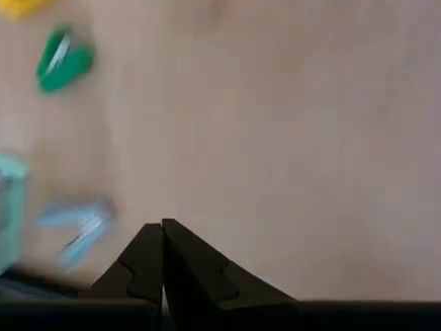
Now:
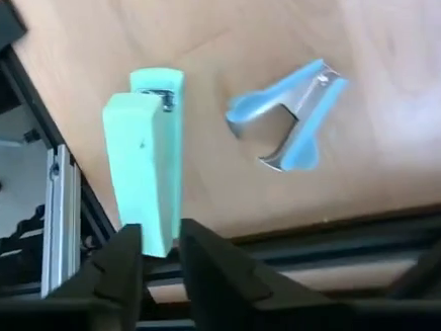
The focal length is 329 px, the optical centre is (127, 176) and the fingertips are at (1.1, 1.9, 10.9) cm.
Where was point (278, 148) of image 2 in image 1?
[64, 248]
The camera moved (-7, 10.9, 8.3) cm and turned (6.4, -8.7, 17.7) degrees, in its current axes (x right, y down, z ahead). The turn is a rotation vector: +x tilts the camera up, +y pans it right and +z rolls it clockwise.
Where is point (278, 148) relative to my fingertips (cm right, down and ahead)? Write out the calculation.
In image 1: (64, 248)
Lens distortion: small
Without the rotation = (64, 248) rotated by (-6.4, 8.7, -17.7) degrees = (144, 295)
Shift in y = 295 - 148 = 147 px
Pixels from centre = 295 - 176 = 119 px
Depth = (focal length · move down - pixels from centre · move ahead) / shift = (329 · 10.9 - 119 · 8.3) / 147 = (3586.1 - 987.7) / 147 = 2598.4 / 147 = 17.7 cm
Right of the camera = (x - centre x) · depth / focal length = (278 - 127) · 17.7 / 329 = 8.1 cm
Down from the camera = (y - centre y) · depth / focal length = (148 - 176) · 17.7 / 329 = -1.5 cm
From the fingertips = (right, down, depth) - fingertips = (8.1, -1.5, 17.7) - (1.1, 1.9, 10.9) = (7.0, -3.4, 6.8) cm
Between the fingers? no
